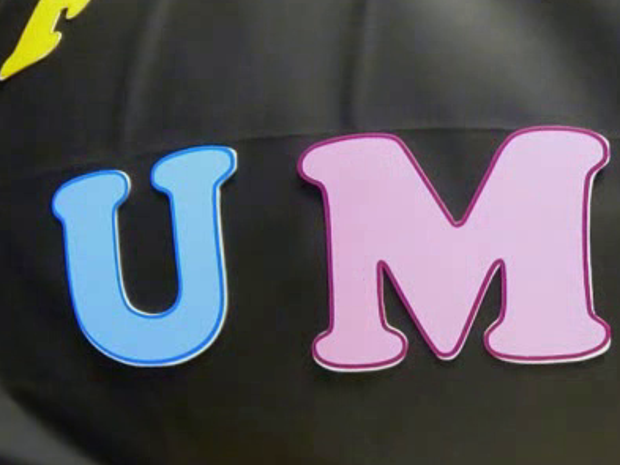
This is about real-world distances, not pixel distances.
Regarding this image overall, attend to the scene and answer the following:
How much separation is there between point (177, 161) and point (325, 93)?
22.3 cm

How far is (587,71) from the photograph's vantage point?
533 mm

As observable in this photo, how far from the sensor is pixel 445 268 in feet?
1.848

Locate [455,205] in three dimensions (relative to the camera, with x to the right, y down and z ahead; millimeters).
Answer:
(164, -36, 568)

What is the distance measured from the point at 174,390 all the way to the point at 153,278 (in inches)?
7.22

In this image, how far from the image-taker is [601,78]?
20.75 inches

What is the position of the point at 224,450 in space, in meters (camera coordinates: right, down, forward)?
(-0.151, 0.347, 0.697)

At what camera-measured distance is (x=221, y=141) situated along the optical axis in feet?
2.219

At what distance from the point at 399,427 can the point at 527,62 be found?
55.3 centimetres

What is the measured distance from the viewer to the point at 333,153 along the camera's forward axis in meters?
0.610

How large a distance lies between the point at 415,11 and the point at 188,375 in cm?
62.5

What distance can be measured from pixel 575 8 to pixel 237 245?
21.68 inches

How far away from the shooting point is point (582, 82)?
0.534 meters

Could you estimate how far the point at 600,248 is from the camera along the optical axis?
0.513 meters

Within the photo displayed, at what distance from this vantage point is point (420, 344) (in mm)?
584

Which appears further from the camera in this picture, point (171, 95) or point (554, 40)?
point (171, 95)

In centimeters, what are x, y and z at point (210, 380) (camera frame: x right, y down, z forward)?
(-15.2, 22.2, 68.9)

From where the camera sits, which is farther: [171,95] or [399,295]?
[171,95]

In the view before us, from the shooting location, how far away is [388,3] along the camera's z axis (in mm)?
617

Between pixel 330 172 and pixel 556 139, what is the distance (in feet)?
0.874
